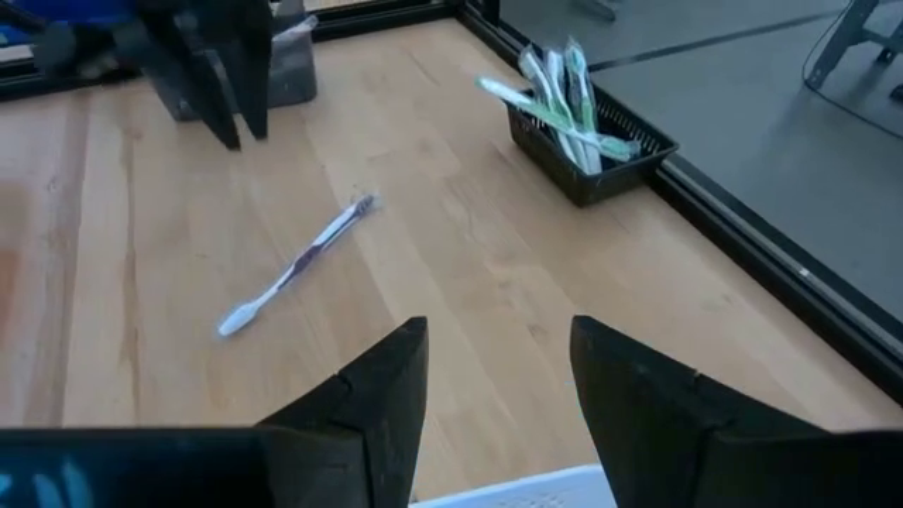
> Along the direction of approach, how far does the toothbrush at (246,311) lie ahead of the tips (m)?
0.227 m.
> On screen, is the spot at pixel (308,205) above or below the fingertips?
Above.
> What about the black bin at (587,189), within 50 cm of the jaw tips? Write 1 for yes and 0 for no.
1
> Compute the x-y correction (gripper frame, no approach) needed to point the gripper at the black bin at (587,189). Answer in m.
Right by 0.115 m / down by 0.037 m.
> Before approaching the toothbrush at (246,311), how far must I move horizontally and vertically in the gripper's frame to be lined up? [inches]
Left by 7.0 in / down by 4.4 in.
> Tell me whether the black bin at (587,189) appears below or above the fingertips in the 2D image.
Above.
